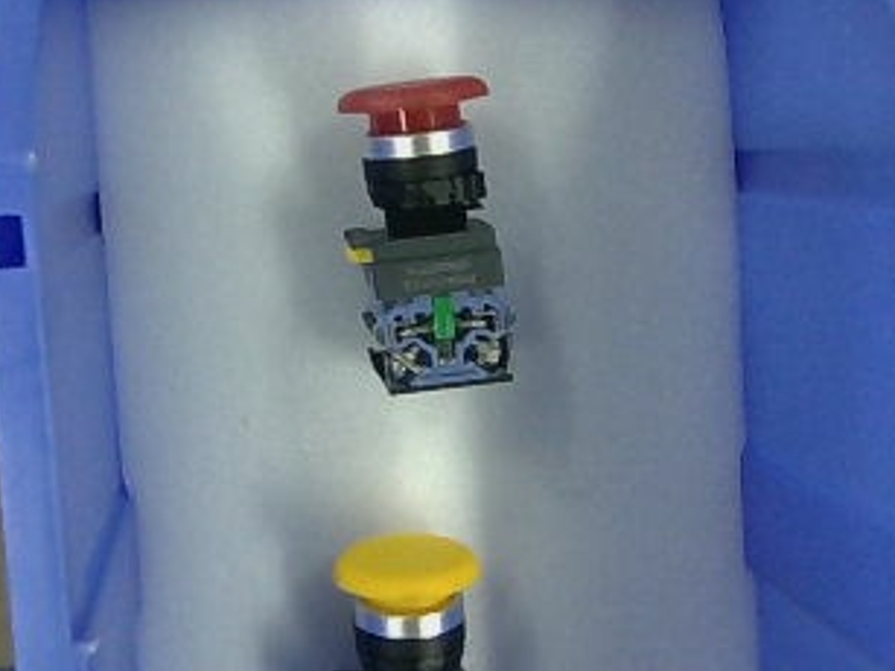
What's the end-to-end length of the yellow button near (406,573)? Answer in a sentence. It's 3.9 centimeters long.
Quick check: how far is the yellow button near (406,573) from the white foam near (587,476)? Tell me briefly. Just about 6.3 centimeters.
